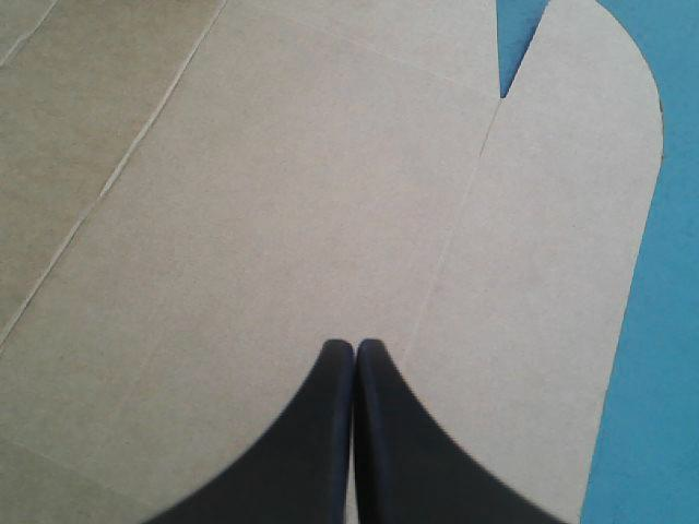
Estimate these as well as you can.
Prompt: How far is the wide lid panel at (273, 197) from where the picture was taken?
Response: Depth: 30.1 centimetres.

Prompt: Which one is more distant from the lens: pixel (86, 143) or pixel (226, 418)?
Response: Probably pixel (86, 143).

Prompt: From where the camera stands, is pixel (370, 504) or pixel (317, 72) closer?
Response: Closer: pixel (370, 504)

Prompt: Is distance camera to pixel (233, 341) smaller than 40 centimetres?
Response: yes

Prompt: Distance of pixel (118, 378) from the lens?
Response: The depth is 26.2 centimetres.

